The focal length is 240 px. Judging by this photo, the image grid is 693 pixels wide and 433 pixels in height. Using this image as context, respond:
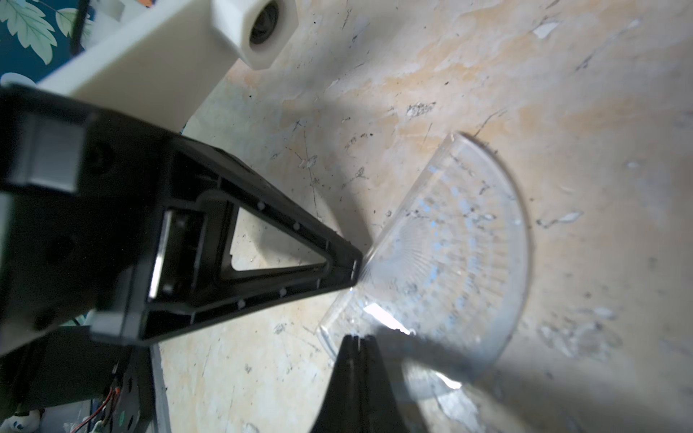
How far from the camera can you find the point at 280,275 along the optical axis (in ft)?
0.323

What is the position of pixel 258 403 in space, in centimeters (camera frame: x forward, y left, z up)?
(12.4, 5.1, -9.2)

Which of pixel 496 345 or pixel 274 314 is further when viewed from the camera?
pixel 274 314

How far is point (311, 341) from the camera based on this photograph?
0.114 metres

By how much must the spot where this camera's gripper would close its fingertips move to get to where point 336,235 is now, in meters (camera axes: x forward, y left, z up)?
(0.002, 0.009, 0.041)

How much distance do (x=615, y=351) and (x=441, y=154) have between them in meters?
0.072

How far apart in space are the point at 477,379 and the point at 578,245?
4.7 cm

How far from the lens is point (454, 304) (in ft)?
0.268

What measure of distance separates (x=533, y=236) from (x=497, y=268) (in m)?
0.014

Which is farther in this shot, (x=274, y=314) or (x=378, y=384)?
(x=274, y=314)

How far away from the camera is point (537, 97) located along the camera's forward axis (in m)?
0.082

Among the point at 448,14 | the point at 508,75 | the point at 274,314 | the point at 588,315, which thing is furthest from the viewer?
the point at 274,314

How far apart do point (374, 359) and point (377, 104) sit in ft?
0.354

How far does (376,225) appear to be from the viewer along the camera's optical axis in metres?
0.108

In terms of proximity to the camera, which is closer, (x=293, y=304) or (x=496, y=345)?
(x=496, y=345)

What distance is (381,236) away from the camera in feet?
0.344

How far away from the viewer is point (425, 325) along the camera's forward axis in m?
0.085

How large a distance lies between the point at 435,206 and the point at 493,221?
0.021 metres

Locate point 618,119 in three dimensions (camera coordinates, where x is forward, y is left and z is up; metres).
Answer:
(0.069, -0.074, 0.024)

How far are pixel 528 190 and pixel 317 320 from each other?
9.9cm

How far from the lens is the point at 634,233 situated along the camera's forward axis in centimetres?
6.2

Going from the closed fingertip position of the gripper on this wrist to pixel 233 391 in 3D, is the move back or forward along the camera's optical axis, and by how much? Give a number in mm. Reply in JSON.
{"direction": "forward", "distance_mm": 43}

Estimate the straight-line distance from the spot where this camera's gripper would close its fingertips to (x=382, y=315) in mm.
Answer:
15

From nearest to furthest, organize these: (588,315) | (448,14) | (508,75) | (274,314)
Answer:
(588,315) → (508,75) → (448,14) → (274,314)

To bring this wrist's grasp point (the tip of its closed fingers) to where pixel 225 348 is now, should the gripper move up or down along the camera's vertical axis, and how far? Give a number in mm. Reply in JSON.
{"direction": "down", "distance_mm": 31}

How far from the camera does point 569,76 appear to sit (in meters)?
0.078

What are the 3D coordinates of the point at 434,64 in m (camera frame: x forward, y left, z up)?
(0.111, -0.035, 0.063)
